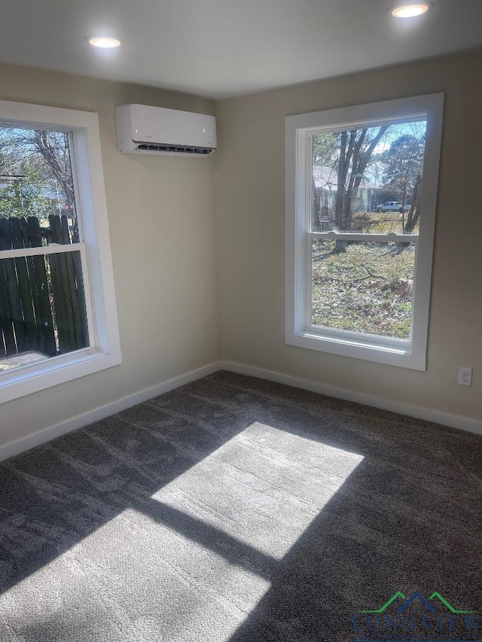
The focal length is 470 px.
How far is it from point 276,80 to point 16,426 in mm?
2819

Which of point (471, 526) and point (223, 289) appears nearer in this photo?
point (471, 526)

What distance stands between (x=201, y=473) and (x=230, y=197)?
2.25 metres

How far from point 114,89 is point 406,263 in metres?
2.28

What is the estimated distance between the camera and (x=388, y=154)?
3188 mm

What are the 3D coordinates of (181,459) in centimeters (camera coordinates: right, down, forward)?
(-36, 84, 289)

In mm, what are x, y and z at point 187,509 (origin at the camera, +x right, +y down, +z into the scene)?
(-275, 962, 2424)

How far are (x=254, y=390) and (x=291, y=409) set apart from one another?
463mm

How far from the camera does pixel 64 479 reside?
2.70m

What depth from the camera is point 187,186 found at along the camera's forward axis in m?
3.78

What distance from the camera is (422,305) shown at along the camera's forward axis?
3.12 m

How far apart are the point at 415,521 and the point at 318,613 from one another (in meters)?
0.73

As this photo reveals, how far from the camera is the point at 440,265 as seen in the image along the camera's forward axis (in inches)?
118

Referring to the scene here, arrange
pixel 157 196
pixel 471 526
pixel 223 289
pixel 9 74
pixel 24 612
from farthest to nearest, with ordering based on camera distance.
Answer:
pixel 223 289
pixel 157 196
pixel 9 74
pixel 471 526
pixel 24 612

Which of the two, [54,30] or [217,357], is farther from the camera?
[217,357]

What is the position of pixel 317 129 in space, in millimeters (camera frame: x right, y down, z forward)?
(549, -1378, 3406)

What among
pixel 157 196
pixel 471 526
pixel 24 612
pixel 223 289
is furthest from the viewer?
pixel 223 289

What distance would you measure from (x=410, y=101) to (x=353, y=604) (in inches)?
108

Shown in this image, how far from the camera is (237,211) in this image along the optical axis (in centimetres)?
391

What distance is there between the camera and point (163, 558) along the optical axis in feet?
6.88

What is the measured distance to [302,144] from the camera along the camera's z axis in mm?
3508

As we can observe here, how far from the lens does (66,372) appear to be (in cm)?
316
